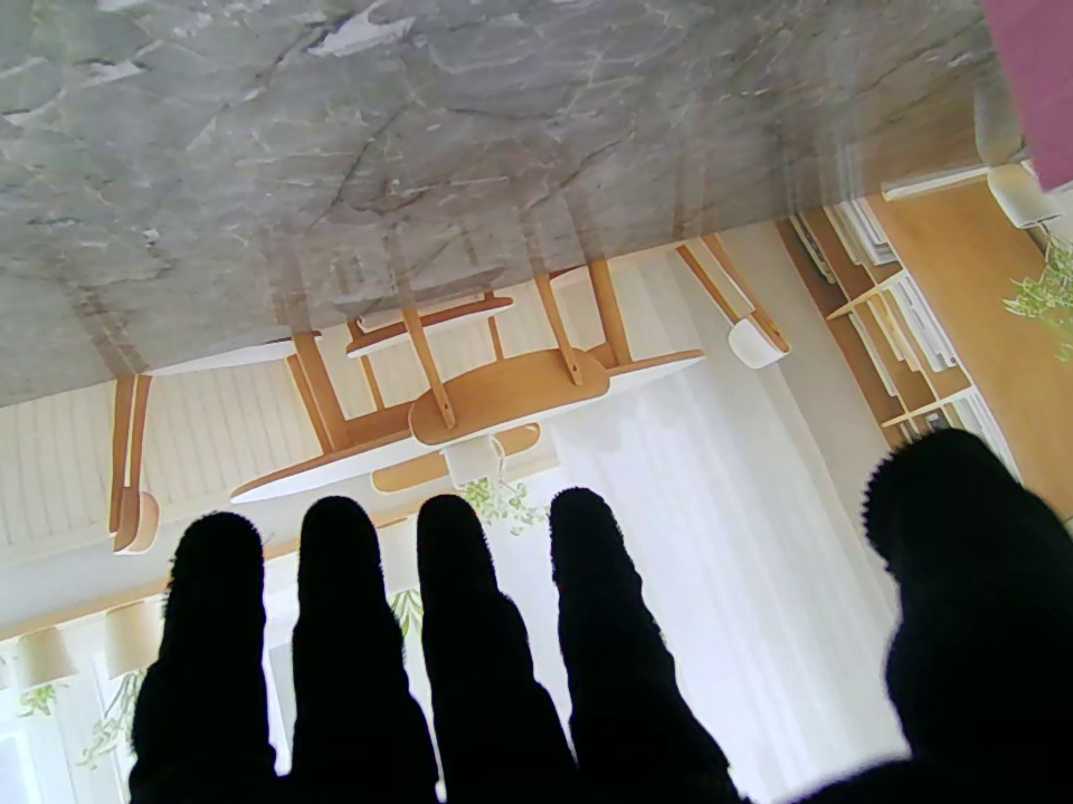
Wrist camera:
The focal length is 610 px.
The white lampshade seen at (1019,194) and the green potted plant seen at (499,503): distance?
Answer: Around 0.647 m.
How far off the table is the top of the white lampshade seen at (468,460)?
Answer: Around 0.155 m.
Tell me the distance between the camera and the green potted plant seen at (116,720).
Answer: Around 0.443 m.
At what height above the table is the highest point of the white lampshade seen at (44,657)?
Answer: Around 0.204 m.
